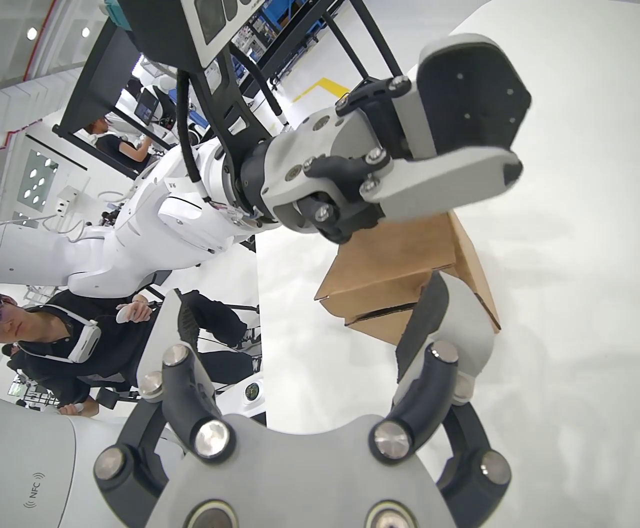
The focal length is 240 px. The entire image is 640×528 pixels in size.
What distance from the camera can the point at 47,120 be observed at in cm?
407.1

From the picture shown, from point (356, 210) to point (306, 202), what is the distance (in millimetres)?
28

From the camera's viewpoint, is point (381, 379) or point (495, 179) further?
point (381, 379)

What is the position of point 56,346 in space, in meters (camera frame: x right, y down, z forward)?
(-0.803, 0.263, 0.740)

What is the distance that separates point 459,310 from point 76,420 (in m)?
0.517

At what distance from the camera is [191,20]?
0.277 ft

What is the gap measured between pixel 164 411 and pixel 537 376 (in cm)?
21.1

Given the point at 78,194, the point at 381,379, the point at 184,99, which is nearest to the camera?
the point at 184,99

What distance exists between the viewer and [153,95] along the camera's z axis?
5.150ft

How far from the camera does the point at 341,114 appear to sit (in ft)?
0.426

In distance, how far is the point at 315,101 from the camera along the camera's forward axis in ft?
6.768

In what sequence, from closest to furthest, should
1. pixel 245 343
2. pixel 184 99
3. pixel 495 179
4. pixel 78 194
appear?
pixel 495 179
pixel 184 99
pixel 245 343
pixel 78 194

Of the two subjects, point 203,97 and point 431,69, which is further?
point 203,97

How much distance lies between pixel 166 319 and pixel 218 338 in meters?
1.041

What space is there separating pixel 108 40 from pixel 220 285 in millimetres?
1528

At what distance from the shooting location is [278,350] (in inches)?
12.85

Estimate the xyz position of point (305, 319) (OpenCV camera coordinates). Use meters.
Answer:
(-0.004, 0.074, 0.318)

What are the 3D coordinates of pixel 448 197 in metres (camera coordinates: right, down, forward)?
(0.057, -0.027, 0.095)

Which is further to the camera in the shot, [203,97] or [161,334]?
[203,97]

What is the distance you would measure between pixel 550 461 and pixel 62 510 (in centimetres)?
48.4

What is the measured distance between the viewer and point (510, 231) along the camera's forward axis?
0.196 meters

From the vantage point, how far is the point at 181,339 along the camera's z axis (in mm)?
86

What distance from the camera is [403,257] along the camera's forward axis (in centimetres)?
14.3
